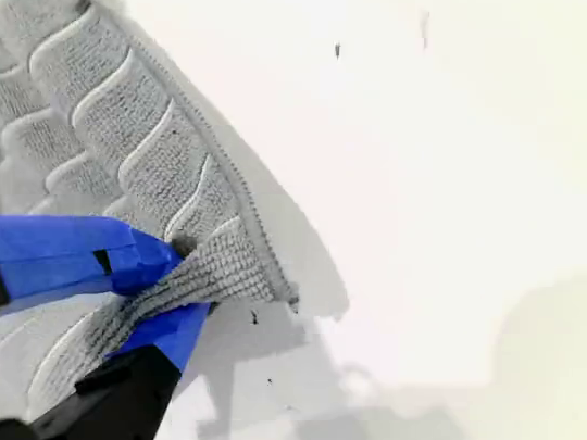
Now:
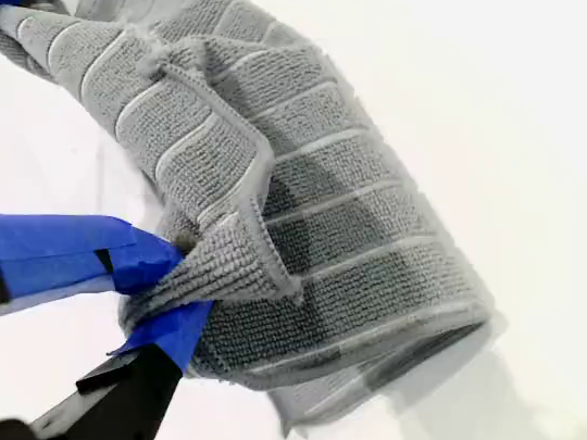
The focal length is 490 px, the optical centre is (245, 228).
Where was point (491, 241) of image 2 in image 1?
hidden
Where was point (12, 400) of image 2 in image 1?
out of view
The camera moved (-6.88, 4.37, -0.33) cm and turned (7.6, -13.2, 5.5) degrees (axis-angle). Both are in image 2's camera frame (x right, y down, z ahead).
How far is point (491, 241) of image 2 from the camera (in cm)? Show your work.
Match in image 1: hidden, so can't triangulate
Depth ≈ 18.0 cm
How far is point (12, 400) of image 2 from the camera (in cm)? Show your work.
Match in image 1: out of view, so can't triangulate
Depth ≈ 48.6 cm
